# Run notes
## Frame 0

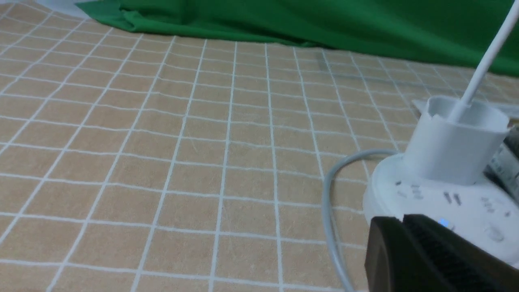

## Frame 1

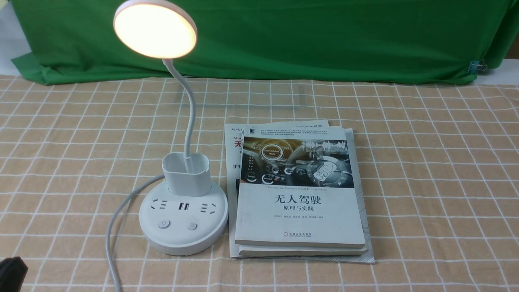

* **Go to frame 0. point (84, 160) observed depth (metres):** 0.351
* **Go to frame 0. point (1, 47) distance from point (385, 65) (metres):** 0.597
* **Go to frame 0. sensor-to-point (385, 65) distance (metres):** 0.630
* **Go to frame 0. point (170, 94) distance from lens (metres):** 0.471
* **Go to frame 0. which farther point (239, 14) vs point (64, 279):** point (239, 14)
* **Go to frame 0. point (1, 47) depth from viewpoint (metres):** 0.528
